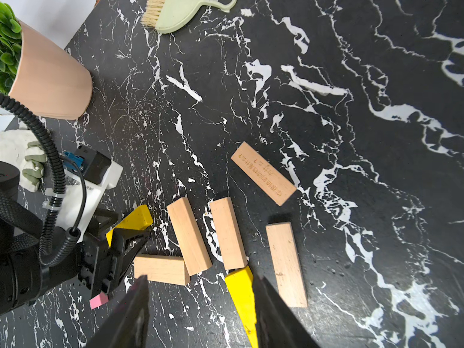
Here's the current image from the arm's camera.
sideways move needed to align with the tan wood block at pixel (x=269, y=179)?

right 2.8 in

fingertips—the yellow block at pixel (x=238, y=279) distance?

5.9 in

If the hand keeps moving straight where it points, how far until the fingertips are level with the tan wood block at pixel (x=269, y=179)?

5.1 in

